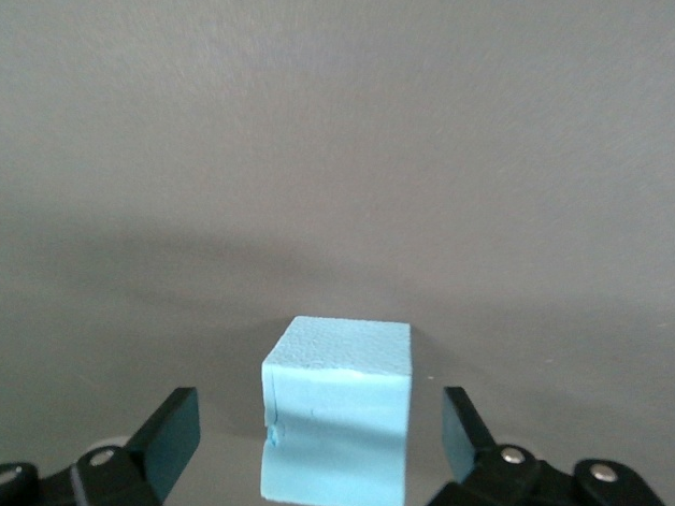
Question: What depth would a depth sensor at the camera report for pixel (578, 493)?
Answer: It's roughly 9.4 centimeters from the lens.

Question: What is the true 3D distance from pixel (428, 395) to pixel (169, 178)?
Answer: approx 17.4 centimeters

Question: Find the blue block. Give the pixel, then the depth in centimetres.
Answer: (336, 408), 15.2 centimeters

